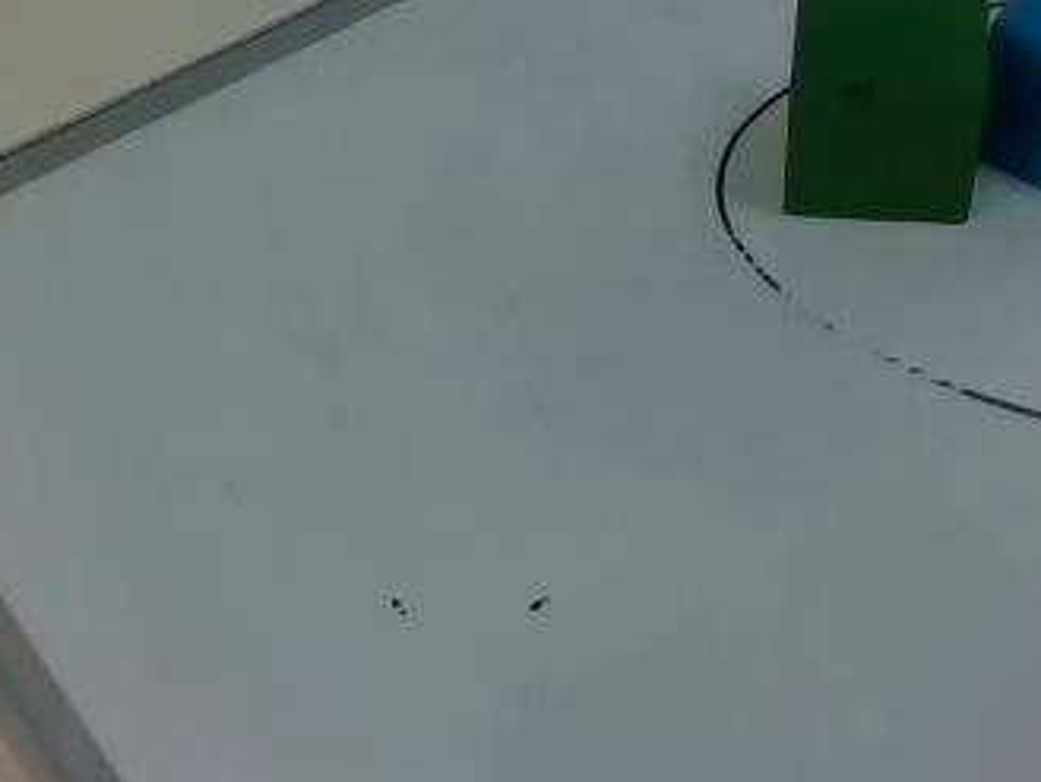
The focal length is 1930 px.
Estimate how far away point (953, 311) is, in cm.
51.2
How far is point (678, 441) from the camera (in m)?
0.491
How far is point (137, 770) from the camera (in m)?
0.439
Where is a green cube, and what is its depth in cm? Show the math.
Position in the image: (893, 39)
Edges: (793, 89), (986, 99)
Apparent span = sqrt((986 - 793)**2 + (99 - 89)**2) = 193 px
Physical span ~ 4.9 cm
Distance from the camera = focal length * physical span / apparent span = 1930 * 4.9 / 193 = 49.0 cm
